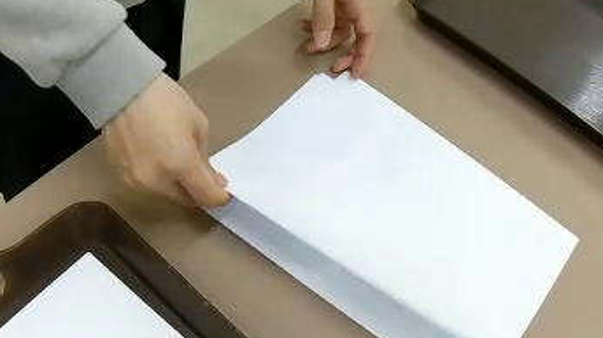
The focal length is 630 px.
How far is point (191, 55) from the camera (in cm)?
186.4
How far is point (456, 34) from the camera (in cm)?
67.9
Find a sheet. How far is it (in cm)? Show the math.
Pixel: (356, 198)
Endpoints: (258, 127), (528, 322)
Size in the image = √((528 - 258)² + (322 - 127)²) = 333 px
Real size ≈ 30.6 cm
Distance from the camera = focal length × real size / size in the image = 630 × 30.6 / 333 = 57.9 cm
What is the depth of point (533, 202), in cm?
59.9
